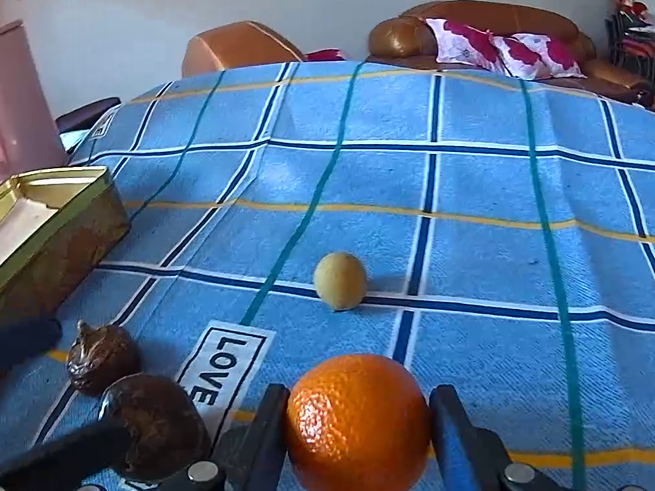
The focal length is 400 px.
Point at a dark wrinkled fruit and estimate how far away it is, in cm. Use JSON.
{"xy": [104, 353], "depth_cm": 15.6}
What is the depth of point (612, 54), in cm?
267.8
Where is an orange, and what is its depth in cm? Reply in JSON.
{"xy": [358, 415], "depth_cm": 9.5}
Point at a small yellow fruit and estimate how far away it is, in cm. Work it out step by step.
Location: (340, 280)
Opposite edges: (339, 252), (339, 310)
Apparent size = 310 − 252 = 58 px
True size ≈ 2.8 cm
Depth = focal length × true size / apparent size = 400 × 2.8 / 58 = 19.3 cm
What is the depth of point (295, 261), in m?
0.23
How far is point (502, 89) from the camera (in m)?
0.30
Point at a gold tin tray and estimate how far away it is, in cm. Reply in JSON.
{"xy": [43, 227], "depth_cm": 19.2}
